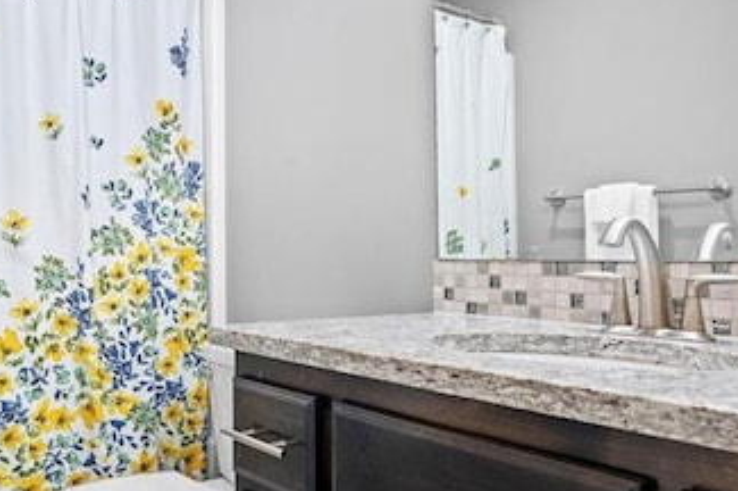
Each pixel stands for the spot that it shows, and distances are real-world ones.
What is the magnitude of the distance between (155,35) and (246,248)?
70 cm

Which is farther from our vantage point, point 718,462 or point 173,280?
point 173,280

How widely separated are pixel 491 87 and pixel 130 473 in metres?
1.43

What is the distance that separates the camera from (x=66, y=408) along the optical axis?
1.95 metres

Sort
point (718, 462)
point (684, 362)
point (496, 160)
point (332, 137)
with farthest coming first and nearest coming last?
point (332, 137), point (496, 160), point (684, 362), point (718, 462)

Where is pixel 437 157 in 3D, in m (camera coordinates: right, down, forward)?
(0.14, -0.19, 1.66)

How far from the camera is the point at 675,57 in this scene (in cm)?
127

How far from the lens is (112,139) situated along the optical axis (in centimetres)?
207

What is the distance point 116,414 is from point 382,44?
124cm

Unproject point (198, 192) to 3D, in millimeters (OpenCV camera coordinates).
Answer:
(-526, -163, 2228)

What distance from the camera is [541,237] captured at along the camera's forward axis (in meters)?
1.44

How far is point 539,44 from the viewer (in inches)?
57.6

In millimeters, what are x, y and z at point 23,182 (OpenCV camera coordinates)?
(-927, -168, 1903)

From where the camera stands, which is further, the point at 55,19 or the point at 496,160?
the point at 55,19

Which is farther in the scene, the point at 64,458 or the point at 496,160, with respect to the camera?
the point at 64,458

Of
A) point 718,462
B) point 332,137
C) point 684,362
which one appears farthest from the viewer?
point 332,137

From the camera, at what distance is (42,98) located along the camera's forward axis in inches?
76.7

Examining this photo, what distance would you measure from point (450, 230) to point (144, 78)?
1093 mm

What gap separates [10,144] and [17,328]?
0.49 meters

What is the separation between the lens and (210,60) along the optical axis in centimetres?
225

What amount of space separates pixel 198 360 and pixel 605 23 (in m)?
1.46

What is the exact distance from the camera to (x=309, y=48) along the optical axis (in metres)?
1.89

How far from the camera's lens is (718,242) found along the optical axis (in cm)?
120
